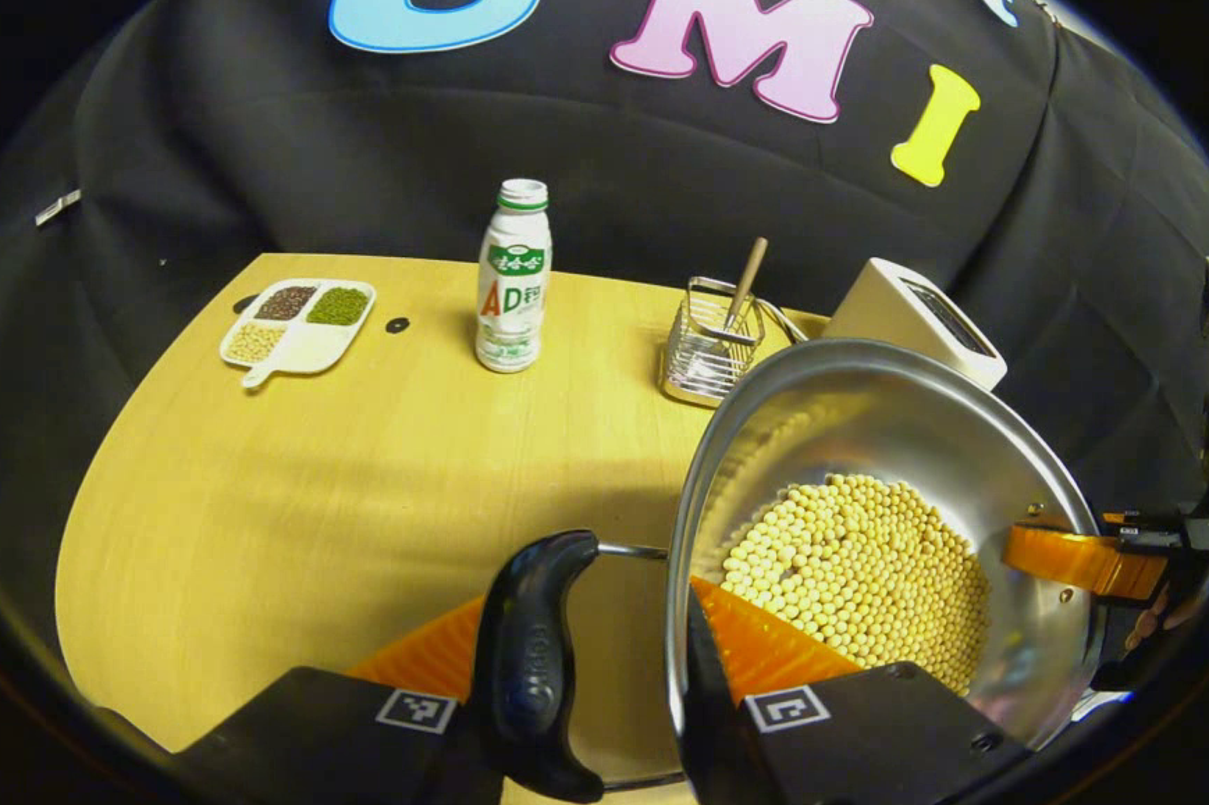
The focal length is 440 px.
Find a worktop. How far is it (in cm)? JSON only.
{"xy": [297, 520], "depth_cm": 27.1}
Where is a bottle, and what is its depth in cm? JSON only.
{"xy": [515, 277], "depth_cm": 35.8}
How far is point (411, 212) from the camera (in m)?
0.539
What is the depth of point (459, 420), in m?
0.386
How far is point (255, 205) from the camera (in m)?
0.452
